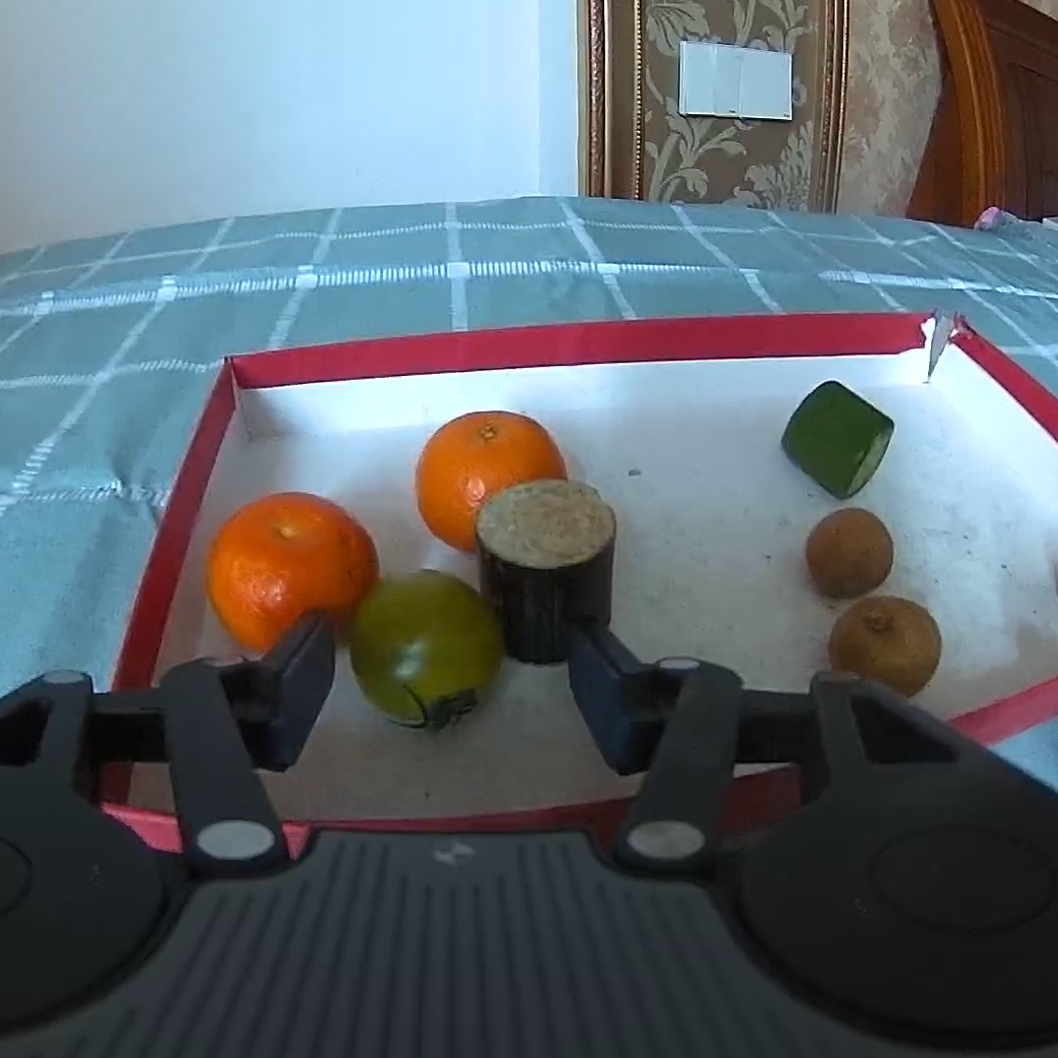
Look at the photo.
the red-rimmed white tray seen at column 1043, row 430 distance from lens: 22.6 centimetres
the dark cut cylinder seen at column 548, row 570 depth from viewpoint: 16.1 centimetres
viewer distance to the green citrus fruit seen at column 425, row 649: 15.2 centimetres
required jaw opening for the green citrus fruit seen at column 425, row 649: 3.5 centimetres
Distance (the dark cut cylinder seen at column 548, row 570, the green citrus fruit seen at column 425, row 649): 3.3 centimetres
